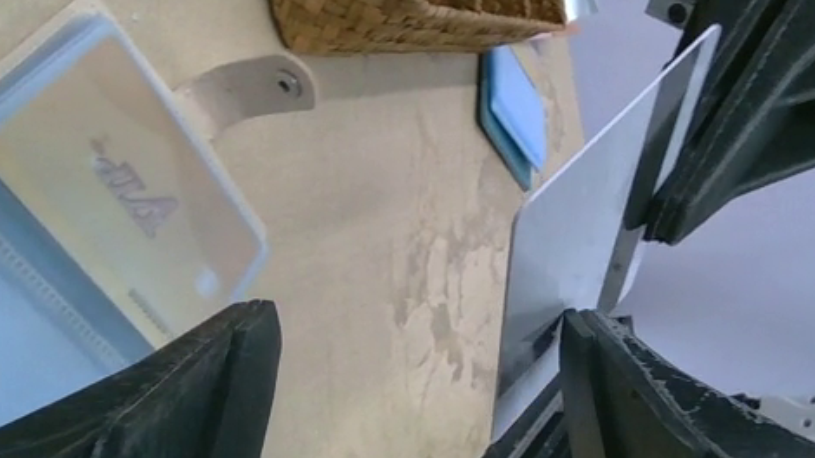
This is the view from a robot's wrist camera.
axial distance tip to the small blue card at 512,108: 12.8 in
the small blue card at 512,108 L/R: right
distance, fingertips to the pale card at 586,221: 1.6 in
